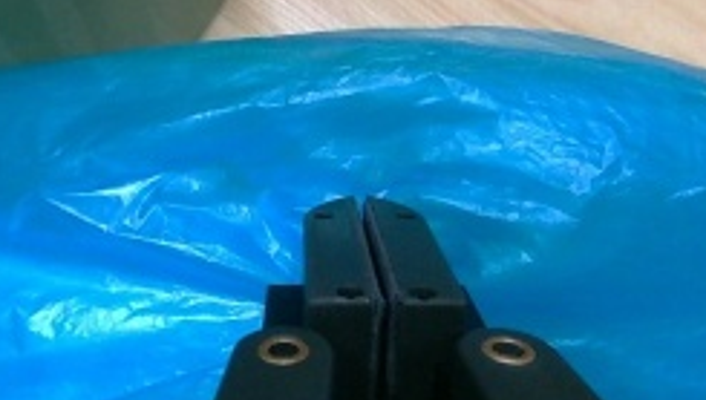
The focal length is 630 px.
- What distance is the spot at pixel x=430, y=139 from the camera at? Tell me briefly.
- The spot at pixel x=430, y=139 is at a depth of 15.6 centimeters.
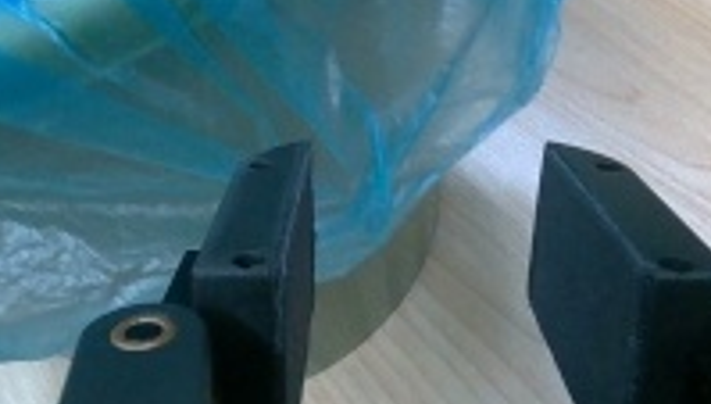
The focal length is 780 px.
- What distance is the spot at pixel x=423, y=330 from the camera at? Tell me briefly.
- The spot at pixel x=423, y=330 is at a depth of 27.1 centimeters.
